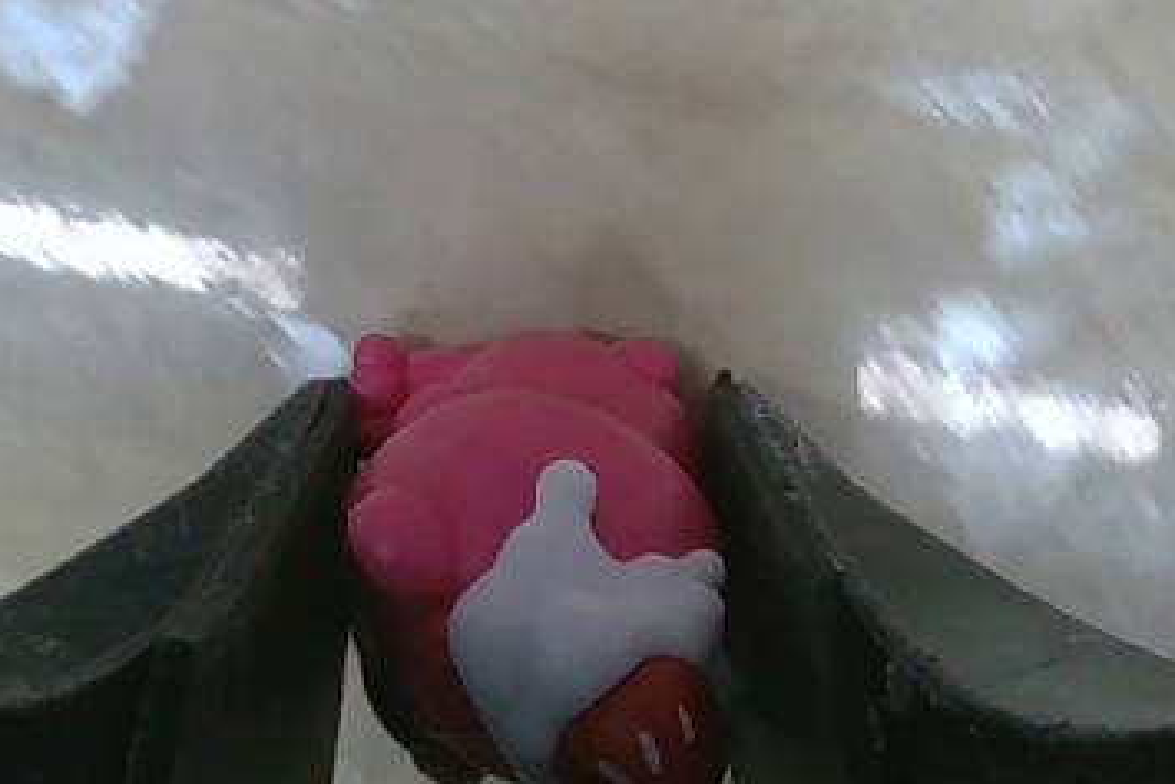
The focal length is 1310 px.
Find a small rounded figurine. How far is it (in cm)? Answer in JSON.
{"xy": [531, 530], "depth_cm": 10.9}
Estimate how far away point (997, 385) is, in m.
0.150
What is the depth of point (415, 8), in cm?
14.7
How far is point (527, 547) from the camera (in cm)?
10.9
